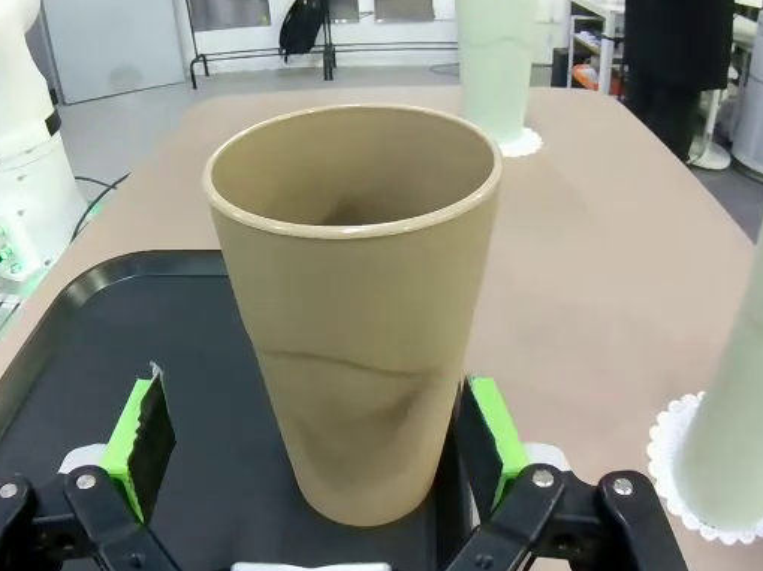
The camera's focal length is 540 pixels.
[request] what is distance between the brown cup at pixel <350, 301> and the tray at pixel <65, 383>
I need it in cm.
[reply] 24.3
[request] Grasp planning: width of the brown cup at pixel <350, 301>? I need it in cm.
[reply] 7.0
[request] Which is nearer to the camera, would you say: the mint cup at pixel <744, 422> or the tray?
[reply] mint cup
